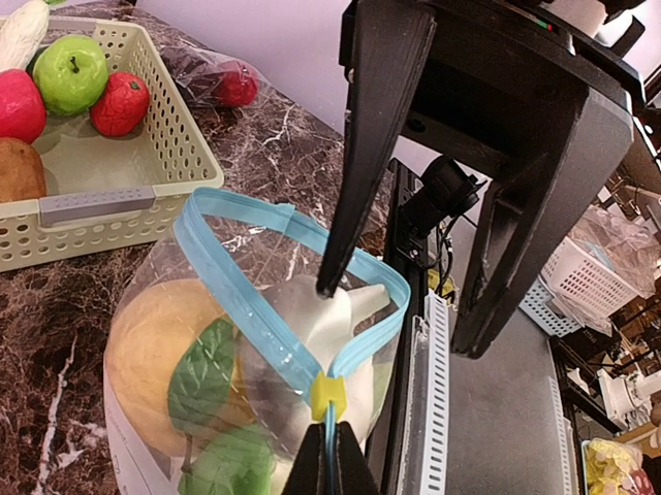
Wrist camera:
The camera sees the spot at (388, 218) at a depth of 56.6 cm.
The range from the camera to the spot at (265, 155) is 47.1 cm.
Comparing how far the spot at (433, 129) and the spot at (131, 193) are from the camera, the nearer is the spot at (433, 129).
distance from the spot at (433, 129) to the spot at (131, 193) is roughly 18.5 cm
